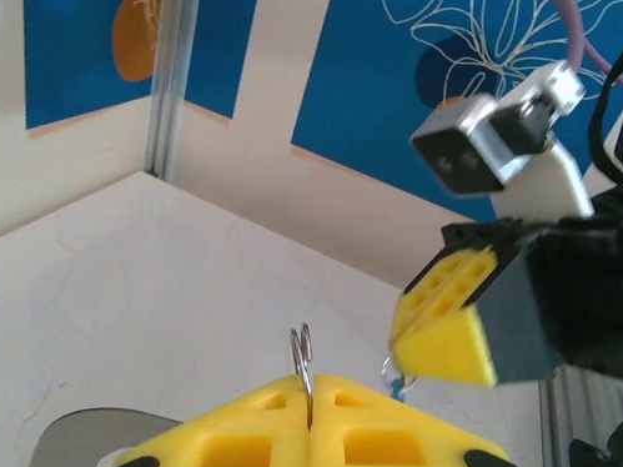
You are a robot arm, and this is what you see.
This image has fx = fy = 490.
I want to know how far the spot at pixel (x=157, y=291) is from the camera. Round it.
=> 62 cm
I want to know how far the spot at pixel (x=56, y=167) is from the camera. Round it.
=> 69 cm
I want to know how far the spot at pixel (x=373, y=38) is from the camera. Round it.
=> 69 cm
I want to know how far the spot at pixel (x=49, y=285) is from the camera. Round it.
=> 57 cm
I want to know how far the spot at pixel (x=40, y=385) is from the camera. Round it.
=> 47 cm
